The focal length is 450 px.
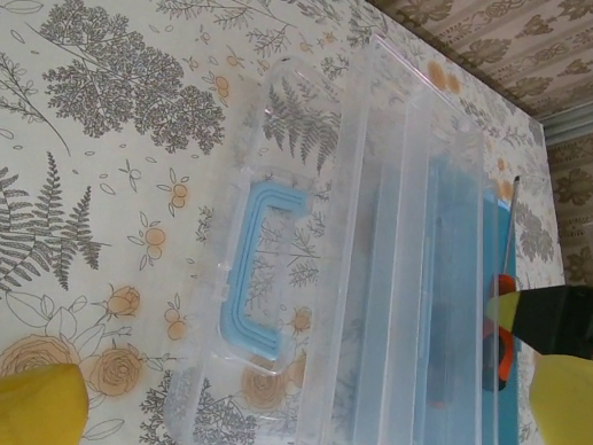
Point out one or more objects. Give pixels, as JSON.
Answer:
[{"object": "clear lid", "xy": [388, 275]}]

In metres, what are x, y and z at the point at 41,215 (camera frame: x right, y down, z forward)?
(-0.141, -0.004, 0.246)

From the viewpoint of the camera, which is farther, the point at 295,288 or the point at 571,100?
the point at 571,100

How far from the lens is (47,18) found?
0.27 m

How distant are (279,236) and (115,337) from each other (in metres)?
0.14

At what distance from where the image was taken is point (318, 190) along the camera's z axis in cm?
38.9

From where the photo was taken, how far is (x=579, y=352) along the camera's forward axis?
0.32 meters

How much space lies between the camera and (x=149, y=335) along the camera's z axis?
0.27 meters

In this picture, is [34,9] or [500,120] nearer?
[34,9]

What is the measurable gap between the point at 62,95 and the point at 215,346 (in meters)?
0.18

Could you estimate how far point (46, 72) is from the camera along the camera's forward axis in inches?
10.28

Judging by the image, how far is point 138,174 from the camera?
286mm

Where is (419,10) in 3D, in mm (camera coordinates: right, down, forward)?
(151, -261, 544)

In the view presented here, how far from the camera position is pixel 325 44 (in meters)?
0.43

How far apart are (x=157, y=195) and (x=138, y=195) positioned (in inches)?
0.51

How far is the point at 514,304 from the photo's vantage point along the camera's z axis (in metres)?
0.36

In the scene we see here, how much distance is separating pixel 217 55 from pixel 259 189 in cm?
10.9

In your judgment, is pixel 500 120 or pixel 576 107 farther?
pixel 576 107
